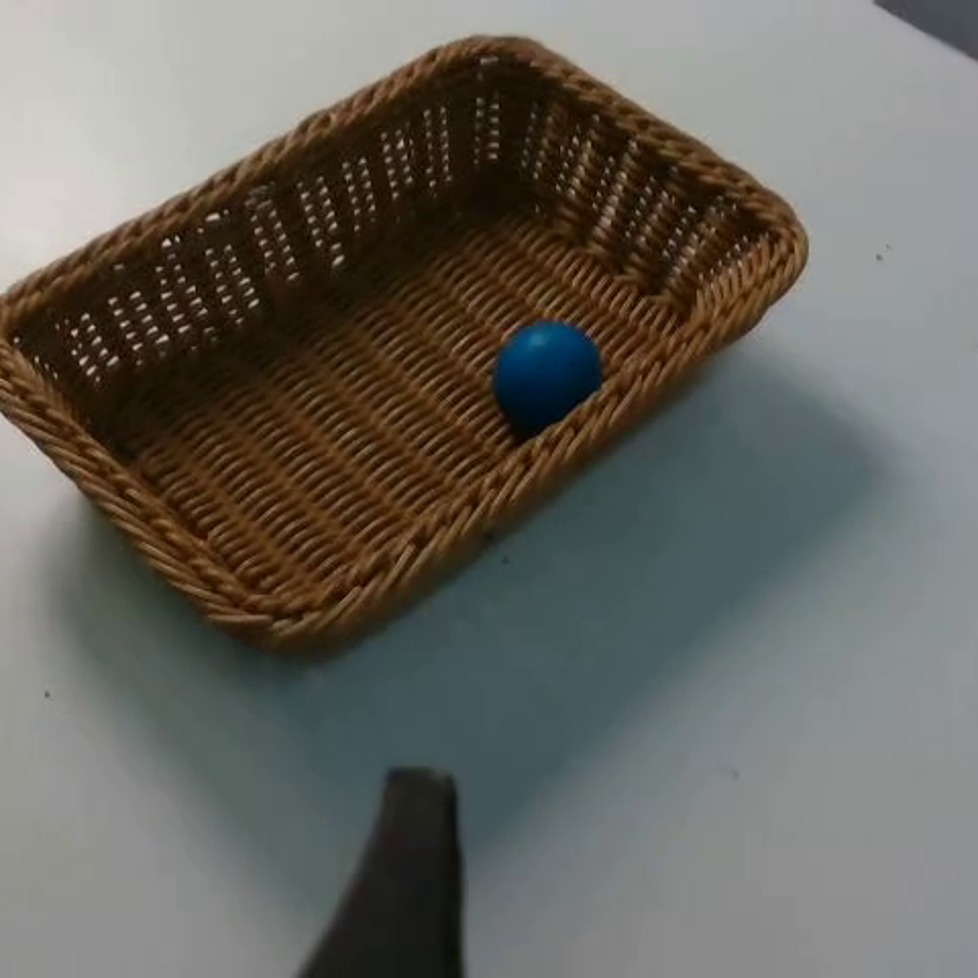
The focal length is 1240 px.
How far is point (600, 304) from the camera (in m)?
0.55
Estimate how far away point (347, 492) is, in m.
0.49
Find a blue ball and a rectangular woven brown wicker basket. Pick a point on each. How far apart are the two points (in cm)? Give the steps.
Blue ball: at (549, 365), depth: about 47.7 cm
Rectangular woven brown wicker basket: at (251, 367), depth: about 52.9 cm
Difference across the image: about 11.9 cm
Depth difference = 52.9 - 47.7 = 5.2 cm
Total distance = sqrt(difference across the image^2 + depth difference^2) = sqrt(11.9^2 + 5.2^2) = 13.0 cm
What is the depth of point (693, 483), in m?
0.51
